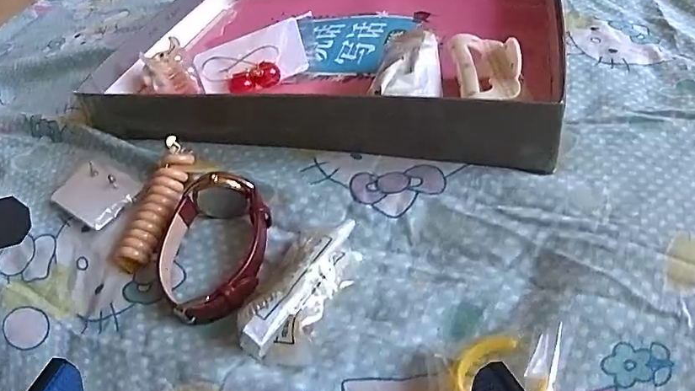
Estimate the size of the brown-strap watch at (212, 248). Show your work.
Real size ≈ 7.4 cm
Endpoints: (195, 323), (231, 173)
Size in the image = √((231 - 195)² + (323 - 173)²) = 154 px
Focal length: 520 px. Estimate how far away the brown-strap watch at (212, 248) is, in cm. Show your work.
Distance from the camera = focal length × real size / size in the image = 520 × 7.4 / 154 = 25.0 cm
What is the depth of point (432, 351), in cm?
19.3
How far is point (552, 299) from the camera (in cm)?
18.6
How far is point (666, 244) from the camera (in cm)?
17.7
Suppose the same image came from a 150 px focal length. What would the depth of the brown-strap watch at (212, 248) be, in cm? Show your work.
Distance from the camera = focal length × real size / size in the image = 150 × 7.4 / 154 = 7.2 cm
